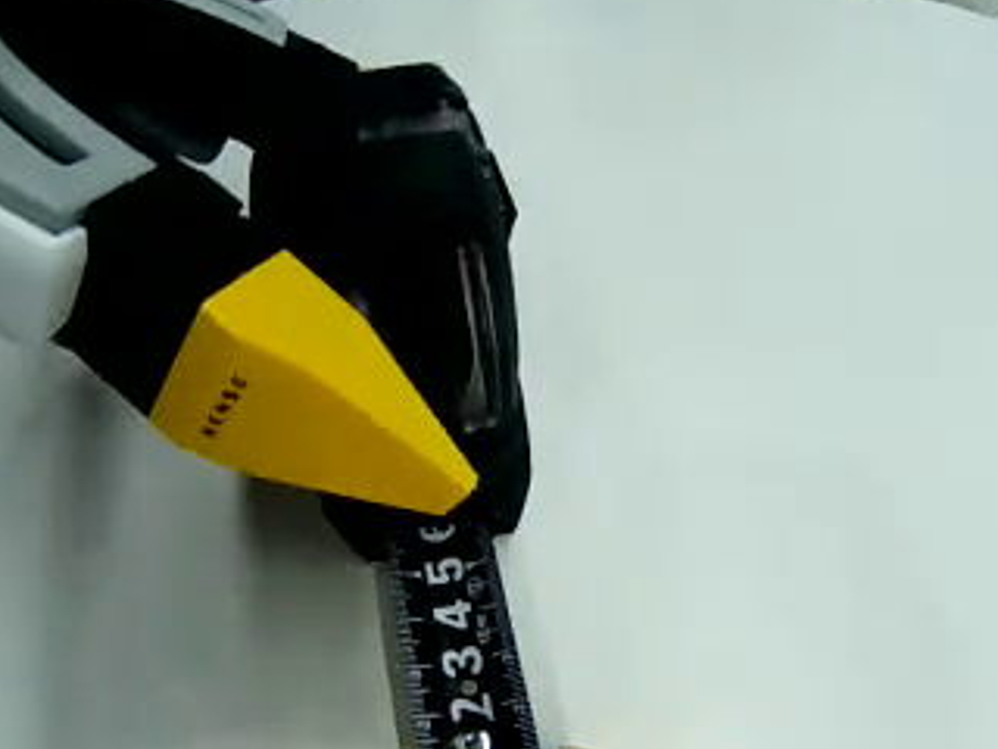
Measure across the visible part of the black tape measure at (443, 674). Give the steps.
True span ≈ 2.3 cm
Edges: (395, 686), (519, 657)
Apparent span = √((519 − 395)² + (686 − 657)²) = 127 px
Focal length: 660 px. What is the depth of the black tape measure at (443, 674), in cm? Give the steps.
Distance from the camera = focal length × true span / apparent span = 660 × 2.3 / 127 = 12.0 cm
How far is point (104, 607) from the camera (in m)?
0.147
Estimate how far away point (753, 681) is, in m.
0.128
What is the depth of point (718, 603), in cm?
13.9
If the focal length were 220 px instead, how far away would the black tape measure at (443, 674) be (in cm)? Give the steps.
Distance from the camera = focal length × true span / apparent span = 220 × 2.3 / 127 = 4.0 cm
